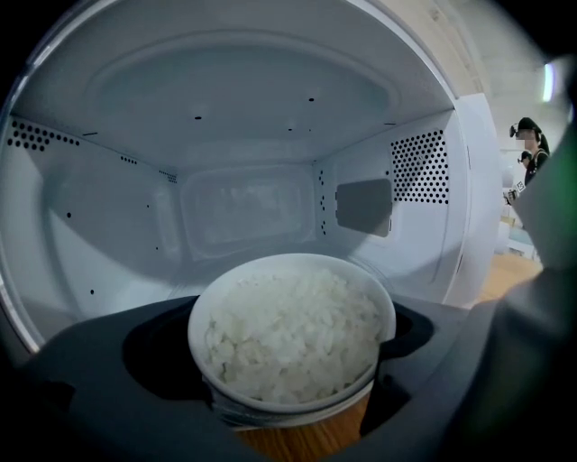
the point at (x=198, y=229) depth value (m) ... 0.227
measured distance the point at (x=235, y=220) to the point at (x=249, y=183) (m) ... 0.076
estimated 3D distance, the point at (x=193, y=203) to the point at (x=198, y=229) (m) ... 0.049
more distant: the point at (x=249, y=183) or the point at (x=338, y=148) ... point at (x=249, y=183)
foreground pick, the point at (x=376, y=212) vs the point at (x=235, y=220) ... point at (x=376, y=212)
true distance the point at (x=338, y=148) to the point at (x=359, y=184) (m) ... 0.067
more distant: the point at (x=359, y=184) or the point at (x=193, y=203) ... point at (x=193, y=203)
